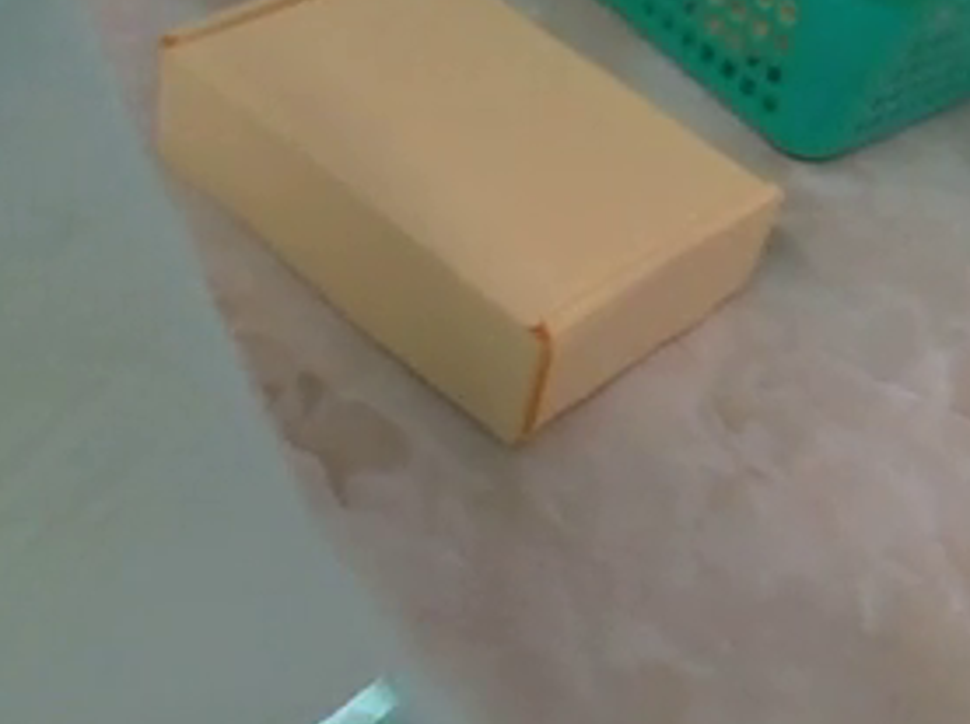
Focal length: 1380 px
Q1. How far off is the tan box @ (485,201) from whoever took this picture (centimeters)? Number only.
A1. 37

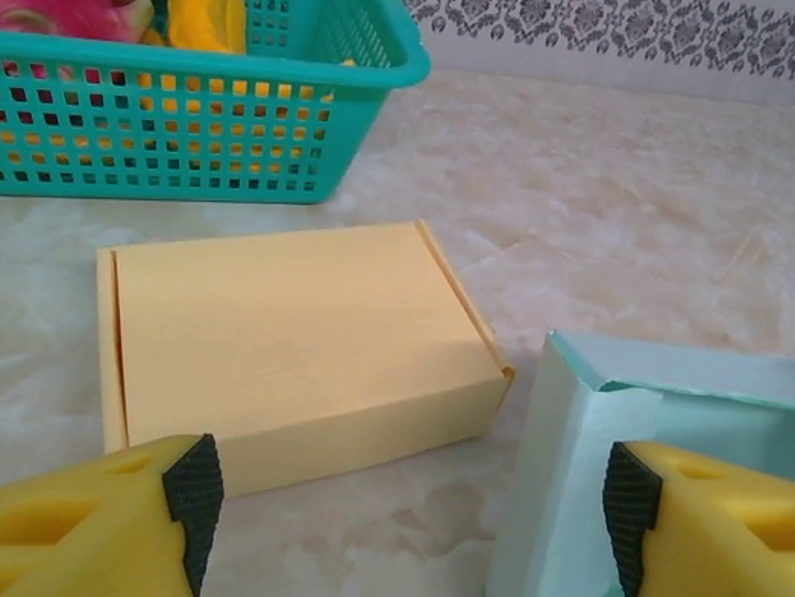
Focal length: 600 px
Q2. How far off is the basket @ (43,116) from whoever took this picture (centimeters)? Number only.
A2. 27

